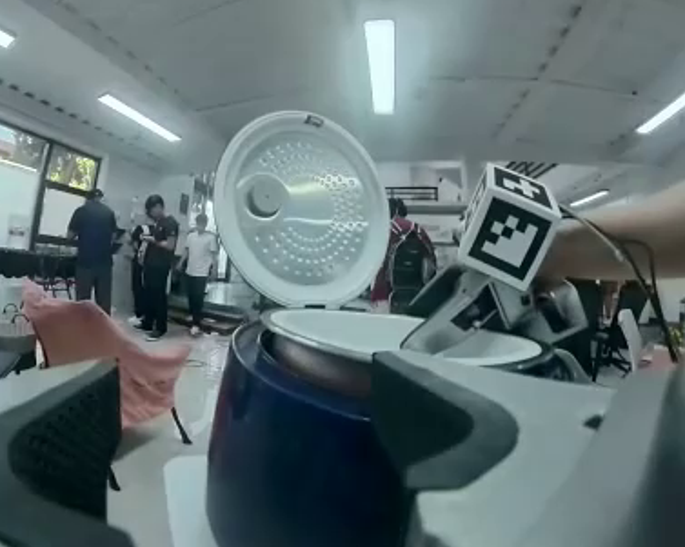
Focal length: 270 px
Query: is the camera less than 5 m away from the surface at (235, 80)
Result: Yep
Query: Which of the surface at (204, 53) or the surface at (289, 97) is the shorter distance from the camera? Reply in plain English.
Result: I'd say the surface at (204, 53).
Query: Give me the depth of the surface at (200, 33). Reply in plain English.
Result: It's roughly 1.50 m from the lens.
